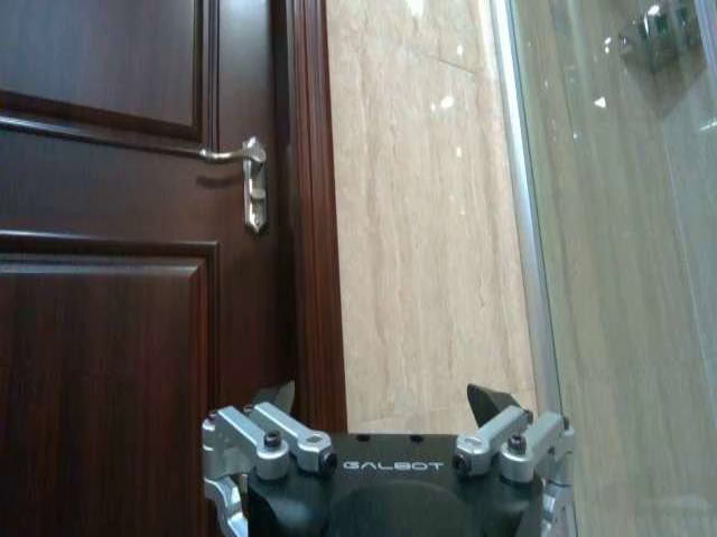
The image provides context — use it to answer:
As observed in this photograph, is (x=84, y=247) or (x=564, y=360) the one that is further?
(x=564, y=360)

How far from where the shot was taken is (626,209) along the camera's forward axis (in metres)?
0.697

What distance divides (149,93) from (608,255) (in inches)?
35.45

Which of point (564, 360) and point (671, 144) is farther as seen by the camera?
point (564, 360)

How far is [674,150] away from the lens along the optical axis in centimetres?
63.3

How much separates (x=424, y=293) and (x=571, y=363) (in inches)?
13.74

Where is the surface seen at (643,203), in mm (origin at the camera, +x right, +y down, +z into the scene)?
(523, -95, 673)

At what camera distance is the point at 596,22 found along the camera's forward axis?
0.766 m

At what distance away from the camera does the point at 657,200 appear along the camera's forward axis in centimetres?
65.3

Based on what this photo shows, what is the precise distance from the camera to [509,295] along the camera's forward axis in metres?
0.815

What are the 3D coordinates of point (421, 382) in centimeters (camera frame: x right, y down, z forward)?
(11.1, 15.6, 68.1)

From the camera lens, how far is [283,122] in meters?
0.703

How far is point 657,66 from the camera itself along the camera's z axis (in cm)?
66.3

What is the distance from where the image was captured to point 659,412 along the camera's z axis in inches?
24.99

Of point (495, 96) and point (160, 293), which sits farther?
point (495, 96)

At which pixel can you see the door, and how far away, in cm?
(123, 281), 58.4 cm

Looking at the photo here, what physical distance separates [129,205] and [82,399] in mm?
237

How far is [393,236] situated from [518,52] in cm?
54.2
